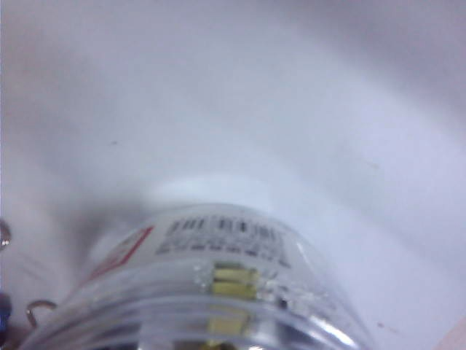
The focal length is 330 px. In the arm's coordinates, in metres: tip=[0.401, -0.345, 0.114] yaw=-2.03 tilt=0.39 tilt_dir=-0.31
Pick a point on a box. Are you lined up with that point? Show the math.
Box: at (218, 292)
Where the gripper would land: (218, 269)
Offset right in the image ~ 0.005 m
Offset up in the image ~ 0.013 m, after correcting for the viewing angle (in raw pixels, the point is below the landing spot)
Image right, in the arm's axes = (cos(yaw), sin(yaw)) = (cos(-2.03), sin(-2.03)) = (-0.443, -0.896)
Image up, in the arm's axes = (-sin(yaw), cos(yaw)) = (0.896, -0.443)
Move = offset right * image right + offset up * image up = 0.005 * (-0.443, -0.896) + 0.013 * (0.896, -0.443) = (0.009, -0.010) m
New position = tip + move = (0.401, -0.345) + (0.009, -0.010) = (0.410, -0.355) m
Length of the move = sqrt(0.009**2 + (-0.010)**2) = 0.013 m
Lined up (within 0.02 m)? 0.013 < 0.02, so yes
